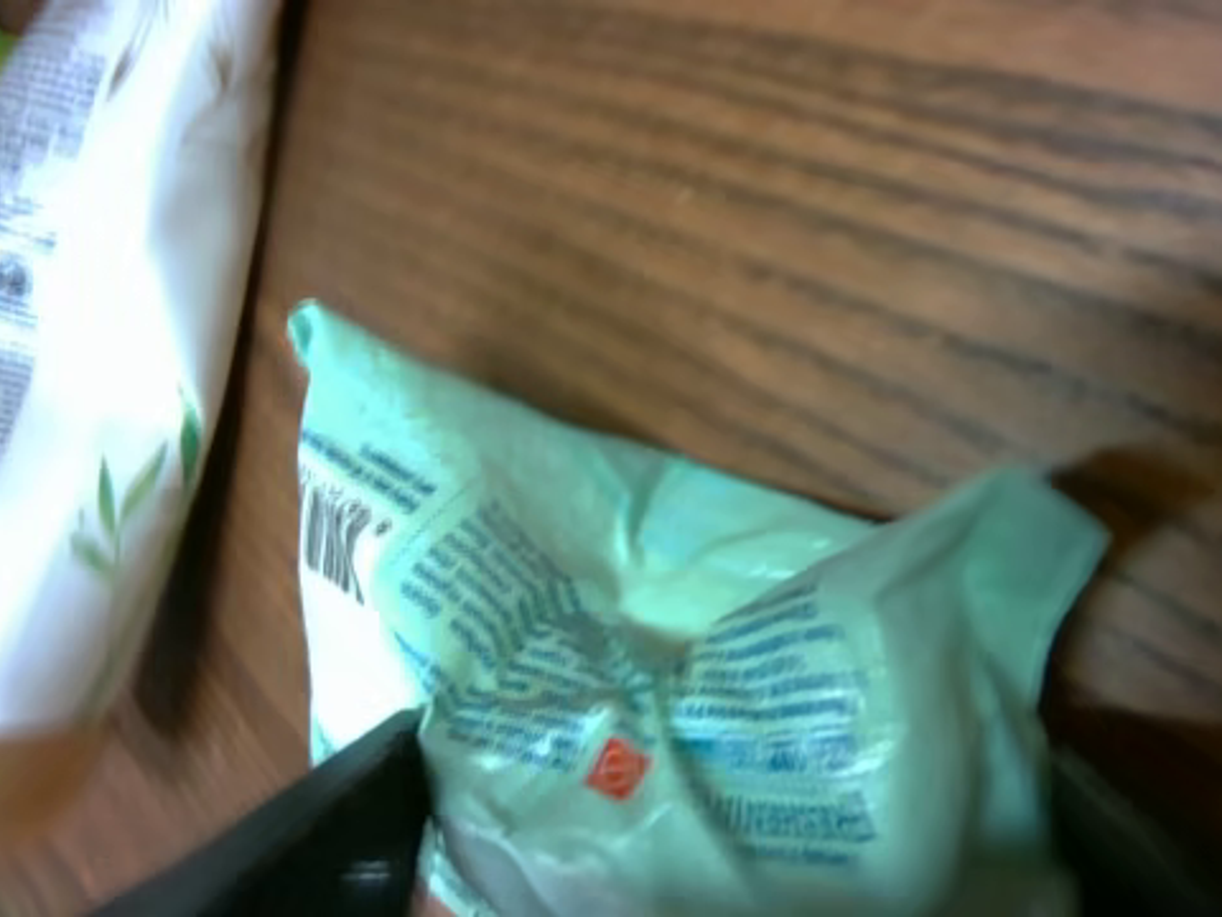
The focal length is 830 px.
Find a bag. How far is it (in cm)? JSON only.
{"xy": [721, 671], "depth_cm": 8.1}
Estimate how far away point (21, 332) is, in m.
0.16
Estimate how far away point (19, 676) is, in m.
0.16
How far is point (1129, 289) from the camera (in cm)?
9.4
